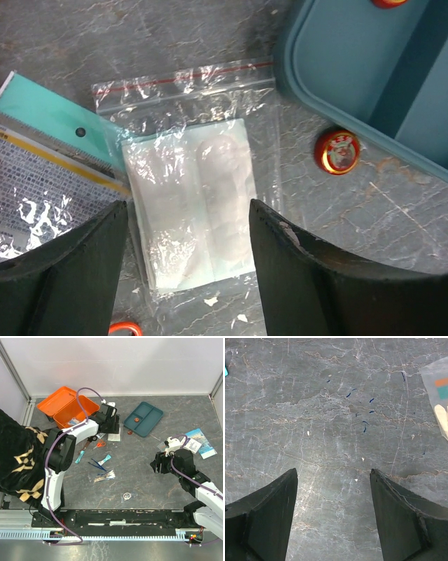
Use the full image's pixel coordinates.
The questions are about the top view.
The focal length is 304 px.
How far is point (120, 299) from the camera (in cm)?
17.2
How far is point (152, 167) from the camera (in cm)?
15.8
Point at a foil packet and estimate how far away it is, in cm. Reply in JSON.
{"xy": [23, 196], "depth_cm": 14.6}
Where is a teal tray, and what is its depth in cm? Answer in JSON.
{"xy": [379, 63], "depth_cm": 17.1}
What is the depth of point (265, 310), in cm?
11.5
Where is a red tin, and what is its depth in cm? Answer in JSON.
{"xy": [337, 151], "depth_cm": 17.0}
